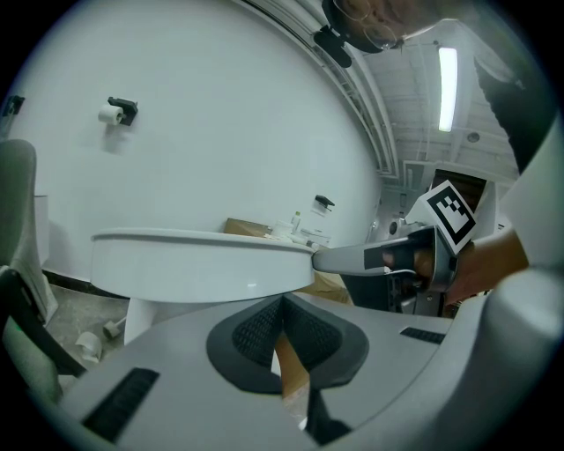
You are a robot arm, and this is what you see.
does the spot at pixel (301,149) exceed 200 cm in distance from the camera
nope

